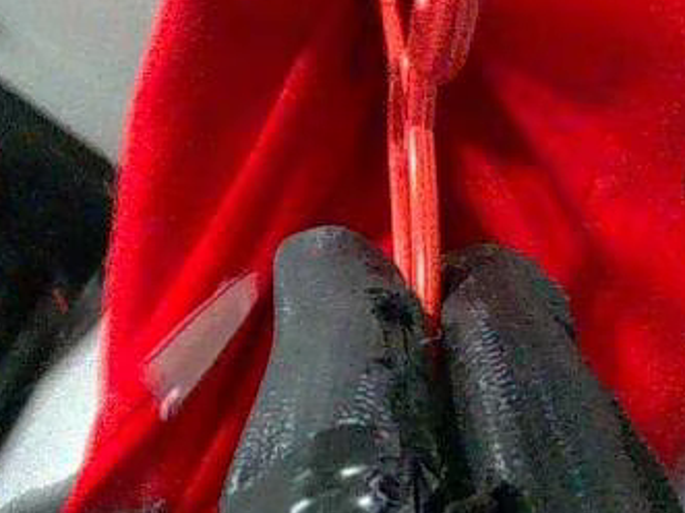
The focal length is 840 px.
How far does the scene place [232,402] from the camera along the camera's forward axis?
0.593 feet

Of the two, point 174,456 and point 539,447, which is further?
point 174,456

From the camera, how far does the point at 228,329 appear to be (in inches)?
6.66

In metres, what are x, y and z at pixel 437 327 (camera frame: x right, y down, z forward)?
(0.009, 0.007, 0.080)

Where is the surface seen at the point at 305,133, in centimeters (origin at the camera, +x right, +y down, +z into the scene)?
(-0.7, -2.2, 14.7)

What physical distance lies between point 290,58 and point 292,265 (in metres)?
0.068

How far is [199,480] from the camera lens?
7.22 inches

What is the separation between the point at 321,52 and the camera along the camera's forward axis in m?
0.140

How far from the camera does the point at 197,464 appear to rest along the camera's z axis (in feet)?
0.603

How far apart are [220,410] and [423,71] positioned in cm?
10.3

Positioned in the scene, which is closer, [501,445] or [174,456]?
[501,445]

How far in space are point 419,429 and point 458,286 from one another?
0.025 m

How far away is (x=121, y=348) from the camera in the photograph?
0.173m

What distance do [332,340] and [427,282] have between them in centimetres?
2.1

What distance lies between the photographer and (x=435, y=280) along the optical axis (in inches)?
3.44

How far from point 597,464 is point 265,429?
2.5 centimetres

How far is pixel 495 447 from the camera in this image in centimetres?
6.3

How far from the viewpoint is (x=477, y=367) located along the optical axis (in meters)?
0.070

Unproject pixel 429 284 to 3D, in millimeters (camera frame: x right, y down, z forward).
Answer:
(9, 3, 87)

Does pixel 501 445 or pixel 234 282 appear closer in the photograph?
pixel 501 445

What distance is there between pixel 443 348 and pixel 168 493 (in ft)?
0.399
